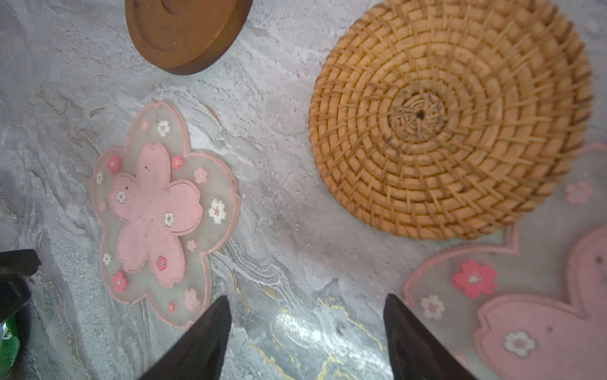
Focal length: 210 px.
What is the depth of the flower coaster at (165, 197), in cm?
16.3
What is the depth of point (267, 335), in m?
0.130
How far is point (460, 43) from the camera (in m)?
0.090
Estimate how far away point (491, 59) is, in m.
0.087
